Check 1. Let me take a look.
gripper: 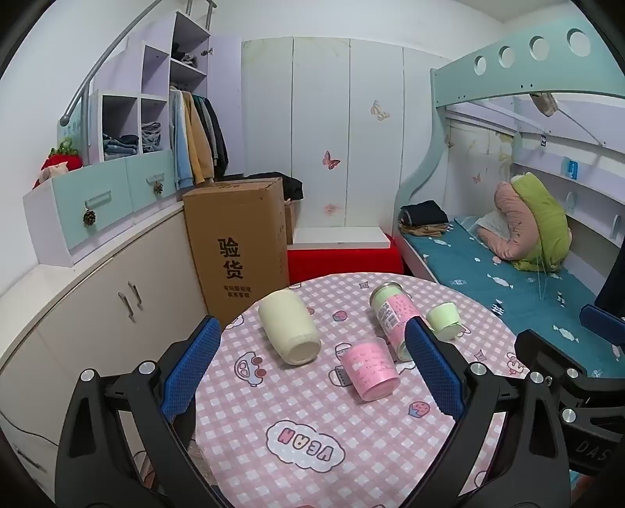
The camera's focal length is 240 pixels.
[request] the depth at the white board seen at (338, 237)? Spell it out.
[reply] one hundred sixty centimetres
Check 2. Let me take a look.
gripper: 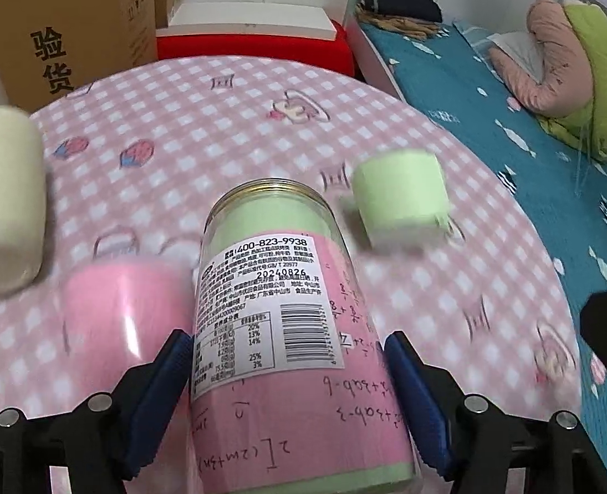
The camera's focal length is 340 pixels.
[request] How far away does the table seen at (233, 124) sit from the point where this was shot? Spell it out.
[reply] twenty-six centimetres
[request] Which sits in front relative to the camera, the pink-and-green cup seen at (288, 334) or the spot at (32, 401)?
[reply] the pink-and-green cup seen at (288, 334)
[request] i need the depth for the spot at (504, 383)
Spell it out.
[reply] eighteen centimetres
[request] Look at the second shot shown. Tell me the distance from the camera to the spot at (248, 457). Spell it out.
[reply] seven centimetres
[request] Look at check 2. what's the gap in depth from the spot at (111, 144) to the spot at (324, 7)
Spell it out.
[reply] one hundred three centimetres
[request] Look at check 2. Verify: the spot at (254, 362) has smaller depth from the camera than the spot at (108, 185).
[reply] yes
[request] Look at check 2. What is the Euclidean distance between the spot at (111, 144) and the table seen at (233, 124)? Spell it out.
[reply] ten centimetres
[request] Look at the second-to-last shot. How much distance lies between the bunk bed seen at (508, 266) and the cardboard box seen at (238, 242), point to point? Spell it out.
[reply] one hundred fifty-three centimetres
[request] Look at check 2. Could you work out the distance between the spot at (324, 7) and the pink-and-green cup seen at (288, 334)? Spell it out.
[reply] one hundred sixty-one centimetres
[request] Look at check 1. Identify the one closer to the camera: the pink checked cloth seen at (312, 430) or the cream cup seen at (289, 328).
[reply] the pink checked cloth
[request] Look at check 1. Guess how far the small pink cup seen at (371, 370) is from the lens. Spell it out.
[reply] twenty-six centimetres
